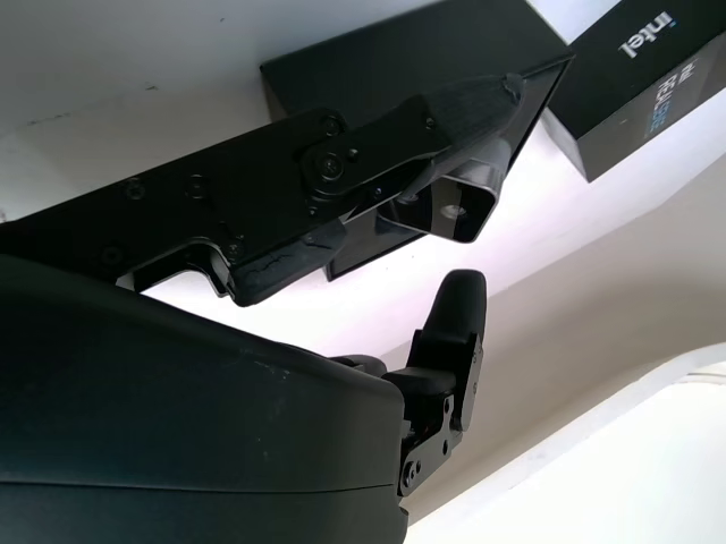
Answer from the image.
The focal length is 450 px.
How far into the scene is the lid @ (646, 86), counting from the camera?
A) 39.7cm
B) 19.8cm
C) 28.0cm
B)
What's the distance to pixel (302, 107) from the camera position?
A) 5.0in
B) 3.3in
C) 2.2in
A)
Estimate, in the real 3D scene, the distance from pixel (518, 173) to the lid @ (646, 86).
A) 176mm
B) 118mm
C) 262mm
B)
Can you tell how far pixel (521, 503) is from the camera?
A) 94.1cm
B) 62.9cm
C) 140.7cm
A)
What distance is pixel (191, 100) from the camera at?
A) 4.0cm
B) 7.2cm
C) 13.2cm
C)
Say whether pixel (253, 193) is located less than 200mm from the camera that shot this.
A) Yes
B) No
A)
